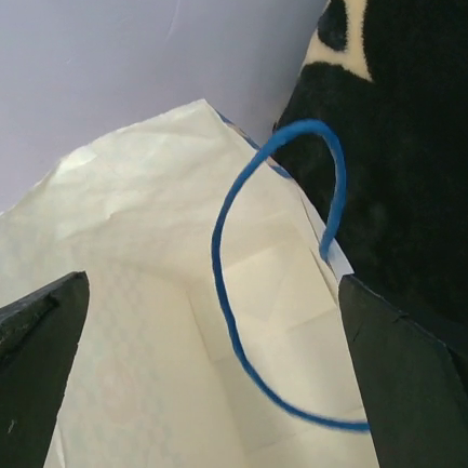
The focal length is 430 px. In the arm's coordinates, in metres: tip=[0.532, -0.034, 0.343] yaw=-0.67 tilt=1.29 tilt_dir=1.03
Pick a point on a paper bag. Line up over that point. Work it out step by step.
Paper bag: pixel (163, 405)
Going straight down, the gripper lands at: (340, 358)
Offset right in the picture ≈ -0.131 m
Offset up in the picture ≈ -0.044 m
Picture right, in the arm's axes = (cos(yaw), sin(yaw)) = (cos(-0.67), sin(-0.67)) = (0.784, -0.621)
Picture up, in the arm's axes = (-sin(yaw), cos(yaw)) = (0.621, 0.784)
Move = offset right × picture right + offset up × picture up = -0.131 × (0.784, -0.621) + (-0.044) × (0.621, 0.784) = (-0.130, 0.047) m
Goal = tip + move = (0.532, -0.034) + (-0.130, 0.047) = (0.402, 0.013) m
Length of the move = √((-0.130)² + 0.047²) = 0.138 m
Lined up before moving (within 0.02 m)? 0.138 ≥ 0.02, so no
